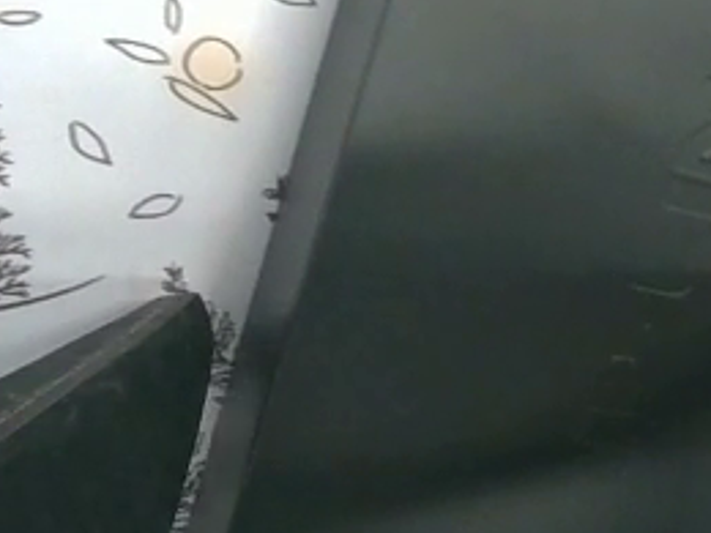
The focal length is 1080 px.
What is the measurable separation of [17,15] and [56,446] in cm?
6.0

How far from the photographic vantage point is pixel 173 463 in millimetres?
145

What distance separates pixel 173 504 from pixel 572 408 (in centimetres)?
5.5

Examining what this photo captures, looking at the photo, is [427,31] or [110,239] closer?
[427,31]

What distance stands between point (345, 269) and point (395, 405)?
0.069 feet

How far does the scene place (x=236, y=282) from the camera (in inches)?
6.33

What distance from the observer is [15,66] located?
144 mm

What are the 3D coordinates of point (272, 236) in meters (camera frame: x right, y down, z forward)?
(-0.011, -0.005, 0.159)

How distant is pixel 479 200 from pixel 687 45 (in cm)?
3.4

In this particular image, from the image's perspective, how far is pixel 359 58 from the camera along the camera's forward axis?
13.1 centimetres

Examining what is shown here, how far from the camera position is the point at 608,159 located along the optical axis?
0.452 feet

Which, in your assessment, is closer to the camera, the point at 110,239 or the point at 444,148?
the point at 444,148

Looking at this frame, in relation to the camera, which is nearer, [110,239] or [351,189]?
[351,189]

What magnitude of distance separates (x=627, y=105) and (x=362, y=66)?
0.035m

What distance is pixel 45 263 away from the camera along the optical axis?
0.507 feet

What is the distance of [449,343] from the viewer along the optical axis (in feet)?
0.468

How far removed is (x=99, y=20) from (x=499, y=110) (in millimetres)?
53

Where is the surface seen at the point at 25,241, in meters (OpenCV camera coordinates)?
(-0.044, -0.004, 0.153)

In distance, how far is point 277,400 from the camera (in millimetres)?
141

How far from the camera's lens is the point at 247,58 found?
149 millimetres

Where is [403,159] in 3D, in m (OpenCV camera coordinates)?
(0.006, -0.013, 0.132)
